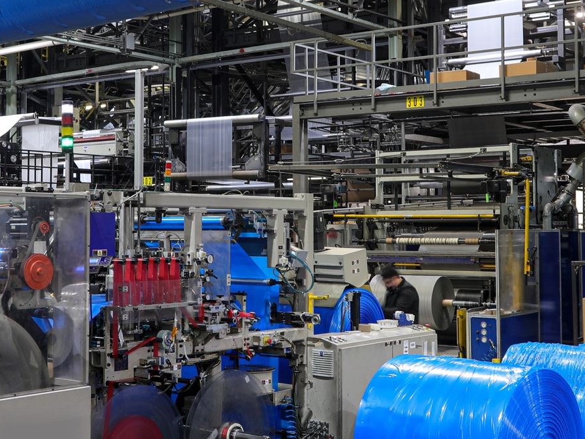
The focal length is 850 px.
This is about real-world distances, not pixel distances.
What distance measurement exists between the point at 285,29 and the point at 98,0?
8.09 m

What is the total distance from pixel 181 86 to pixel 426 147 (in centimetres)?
507

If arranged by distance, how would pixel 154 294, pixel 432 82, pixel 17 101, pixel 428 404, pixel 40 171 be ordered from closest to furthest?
pixel 428 404 → pixel 154 294 → pixel 432 82 → pixel 40 171 → pixel 17 101

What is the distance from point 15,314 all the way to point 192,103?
12.5 meters

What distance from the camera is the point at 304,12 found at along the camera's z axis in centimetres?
1399

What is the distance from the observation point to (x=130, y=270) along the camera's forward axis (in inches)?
209

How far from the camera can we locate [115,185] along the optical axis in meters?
14.3

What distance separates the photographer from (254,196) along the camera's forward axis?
6.41 meters

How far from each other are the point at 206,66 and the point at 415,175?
6754mm

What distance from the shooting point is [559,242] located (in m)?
11.4

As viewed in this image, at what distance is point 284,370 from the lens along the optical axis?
685 cm

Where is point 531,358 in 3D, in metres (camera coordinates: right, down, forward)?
(1.70, 0.99, 5.90)

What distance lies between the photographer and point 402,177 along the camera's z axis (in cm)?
1167

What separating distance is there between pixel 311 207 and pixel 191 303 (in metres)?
1.75

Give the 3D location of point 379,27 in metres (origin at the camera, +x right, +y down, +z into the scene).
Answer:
(1.55, -3.40, 15.12)

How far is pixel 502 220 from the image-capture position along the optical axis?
35.9 feet

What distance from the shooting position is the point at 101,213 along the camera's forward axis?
18.5 ft

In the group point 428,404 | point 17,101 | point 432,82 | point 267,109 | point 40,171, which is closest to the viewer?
point 428,404

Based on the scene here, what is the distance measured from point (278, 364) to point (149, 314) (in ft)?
6.11

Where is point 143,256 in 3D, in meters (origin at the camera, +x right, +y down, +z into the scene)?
(-0.94, 0.24, 5.56)

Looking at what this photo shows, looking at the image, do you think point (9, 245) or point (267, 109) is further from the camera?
point (267, 109)

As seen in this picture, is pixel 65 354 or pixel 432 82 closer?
pixel 65 354

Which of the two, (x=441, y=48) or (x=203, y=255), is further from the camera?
(x=441, y=48)
